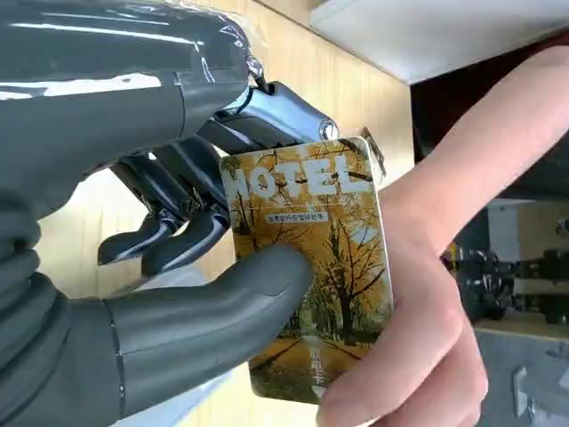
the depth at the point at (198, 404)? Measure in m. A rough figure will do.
0.24 m.
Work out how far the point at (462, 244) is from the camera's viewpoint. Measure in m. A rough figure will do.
1.82 m.
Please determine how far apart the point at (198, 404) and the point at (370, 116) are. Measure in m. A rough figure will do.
0.32 m.
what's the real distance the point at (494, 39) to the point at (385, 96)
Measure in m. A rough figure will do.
0.12 m.
